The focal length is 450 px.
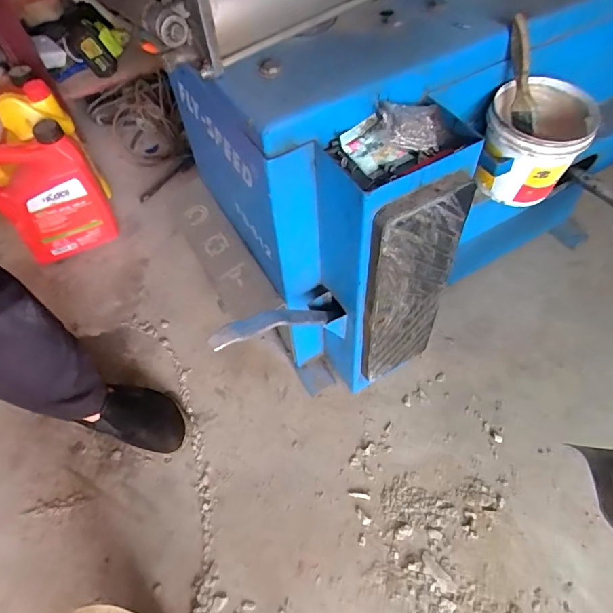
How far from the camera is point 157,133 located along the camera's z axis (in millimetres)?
1238

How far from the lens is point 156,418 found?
0.789m

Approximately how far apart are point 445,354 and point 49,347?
0.678 m

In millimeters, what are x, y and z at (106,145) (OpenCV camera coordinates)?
(-560, -450, 1275)

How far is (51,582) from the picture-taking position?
70.7cm

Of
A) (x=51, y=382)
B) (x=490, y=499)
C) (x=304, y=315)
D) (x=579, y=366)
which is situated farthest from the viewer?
(x=579, y=366)

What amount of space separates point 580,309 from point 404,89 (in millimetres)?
668

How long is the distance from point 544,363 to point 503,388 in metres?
0.101

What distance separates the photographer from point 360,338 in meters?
0.668

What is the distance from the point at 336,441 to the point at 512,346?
0.397 metres

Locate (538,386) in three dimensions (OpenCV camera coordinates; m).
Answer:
(0.430, 0.149, 0.836)

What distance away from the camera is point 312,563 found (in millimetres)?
693

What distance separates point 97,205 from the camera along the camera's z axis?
1008 millimetres

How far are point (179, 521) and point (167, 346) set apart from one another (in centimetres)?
33.4

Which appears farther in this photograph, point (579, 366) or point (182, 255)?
point (182, 255)

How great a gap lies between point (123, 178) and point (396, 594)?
1.164 metres

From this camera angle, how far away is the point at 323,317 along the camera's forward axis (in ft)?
2.110

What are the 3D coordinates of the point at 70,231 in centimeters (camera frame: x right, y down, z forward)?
(-52.4, -16.6, 101.4)

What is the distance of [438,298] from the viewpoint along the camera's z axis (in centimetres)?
65.0

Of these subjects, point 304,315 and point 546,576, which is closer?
point 304,315

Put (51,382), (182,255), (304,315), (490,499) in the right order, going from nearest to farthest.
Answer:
(304,315)
(51,382)
(490,499)
(182,255)

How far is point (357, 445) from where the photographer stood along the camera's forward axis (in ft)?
2.582

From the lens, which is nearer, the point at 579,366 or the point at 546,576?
the point at 546,576
